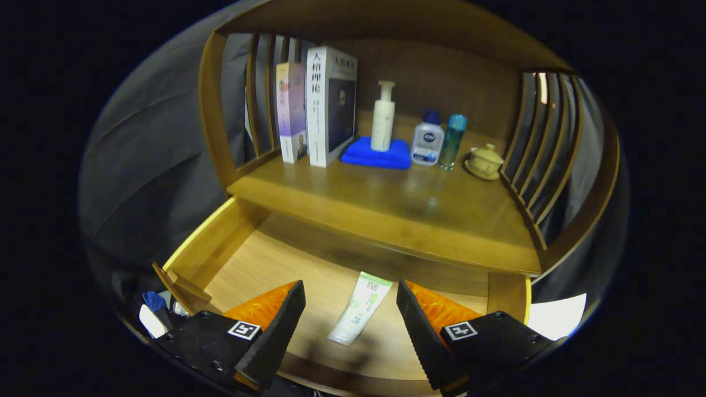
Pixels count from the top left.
depth at the drawer seen at [212, 248]: 10 inches
range the folded blue cloth seen at [377, 155] to the saucer seen at [485, 177]: 9 inches
the slim teal bottle seen at [452, 141] observed depth: 13 inches
measured depth of the folded blue cloth seen at [377, 155]: 14 inches
the flat white-and-green tube seen at [360, 309] depth from viewpoint: 9 inches
dist the white pump bottle seen at [383, 118] to the slim teal bottle seen at [452, 141]: 6 inches
farther from lens, the point at [399, 145] or the blue cap seen at [432, 117]: The point at [399, 145]
point-to-point distance the blue cap seen at [432, 117]–the flat white-and-green tube seen at [360, 309]: 15 inches
